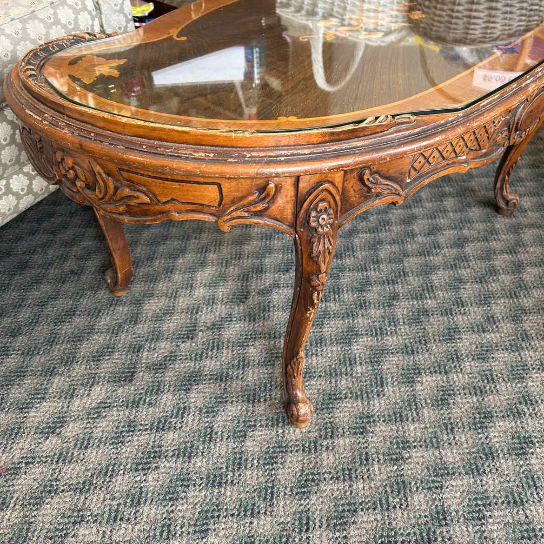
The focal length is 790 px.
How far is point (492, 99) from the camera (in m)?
1.309
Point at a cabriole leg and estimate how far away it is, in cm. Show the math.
Position in the image: (307, 290)
Edges: (290, 420), (322, 183)
Span in the image = √((322 − 290)² + (420 − 183)²) = 239 px
True span ≈ 39.5 cm
Distance from the camera = focal length × true span / span in the image = 790 × 39.5 / 239 = 130.6 cm
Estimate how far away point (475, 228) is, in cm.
193.7
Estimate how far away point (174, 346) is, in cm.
162.7
